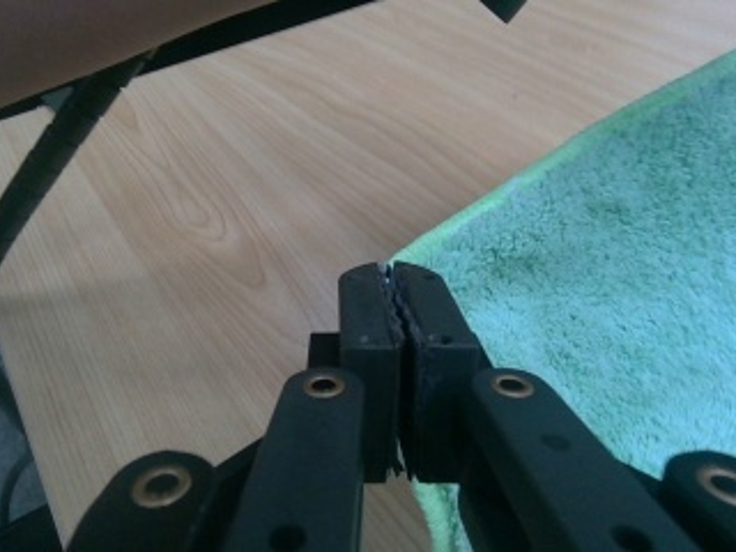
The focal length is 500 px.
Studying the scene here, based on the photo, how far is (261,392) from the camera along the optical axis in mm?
178

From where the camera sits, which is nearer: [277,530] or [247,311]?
[277,530]

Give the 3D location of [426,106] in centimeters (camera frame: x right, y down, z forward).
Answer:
(3.6, -10.5, 31.1)

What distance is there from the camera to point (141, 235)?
0.232 metres

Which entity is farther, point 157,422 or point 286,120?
point 286,120

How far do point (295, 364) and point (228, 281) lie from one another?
0.173 ft

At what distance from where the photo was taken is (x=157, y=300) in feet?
0.675

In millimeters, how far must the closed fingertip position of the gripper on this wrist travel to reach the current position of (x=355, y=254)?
114

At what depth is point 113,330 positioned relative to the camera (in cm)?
19.5

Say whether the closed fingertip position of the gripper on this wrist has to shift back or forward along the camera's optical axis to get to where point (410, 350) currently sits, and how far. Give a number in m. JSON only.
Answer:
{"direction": "back", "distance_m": 0.031}

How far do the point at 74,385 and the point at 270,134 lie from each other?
0.571 feet

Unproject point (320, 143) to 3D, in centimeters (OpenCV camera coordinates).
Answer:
(-2.7, -7.5, 28.4)

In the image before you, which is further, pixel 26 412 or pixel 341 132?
pixel 341 132

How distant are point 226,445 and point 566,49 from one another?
353 millimetres

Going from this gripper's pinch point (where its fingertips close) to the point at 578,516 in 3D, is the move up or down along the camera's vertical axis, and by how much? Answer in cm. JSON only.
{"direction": "down", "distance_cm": 1.7}

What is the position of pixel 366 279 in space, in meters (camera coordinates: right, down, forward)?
(0.000, 0.001, 0.105)

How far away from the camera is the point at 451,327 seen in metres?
0.082

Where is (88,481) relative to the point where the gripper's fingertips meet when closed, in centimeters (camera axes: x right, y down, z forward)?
(-9.3, 6.0, 4.3)

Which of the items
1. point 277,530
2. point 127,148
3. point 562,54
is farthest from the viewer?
point 562,54

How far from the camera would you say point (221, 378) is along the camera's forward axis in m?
0.182

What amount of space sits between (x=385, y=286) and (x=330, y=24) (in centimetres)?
36.1

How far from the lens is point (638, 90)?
1.069ft

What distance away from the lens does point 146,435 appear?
0.166 metres

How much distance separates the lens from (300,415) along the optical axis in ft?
0.213

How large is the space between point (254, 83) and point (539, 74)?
19.2 cm

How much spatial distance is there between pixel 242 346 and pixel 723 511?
0.162 meters

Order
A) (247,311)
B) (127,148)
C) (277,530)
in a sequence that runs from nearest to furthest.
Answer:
(277,530)
(247,311)
(127,148)
